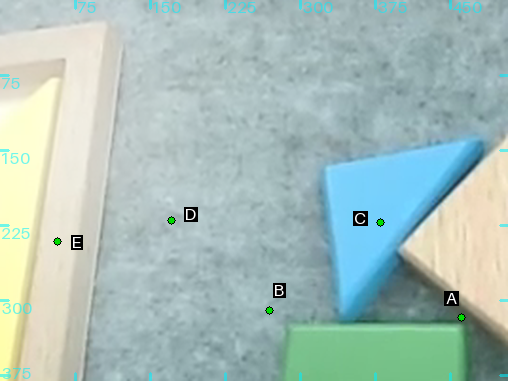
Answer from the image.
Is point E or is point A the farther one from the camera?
point E
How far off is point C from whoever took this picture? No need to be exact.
0.17 meters
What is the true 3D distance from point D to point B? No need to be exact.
0.03 meters
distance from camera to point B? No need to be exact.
0.18 meters
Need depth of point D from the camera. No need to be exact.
0.20 meters
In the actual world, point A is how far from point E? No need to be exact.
0.09 meters
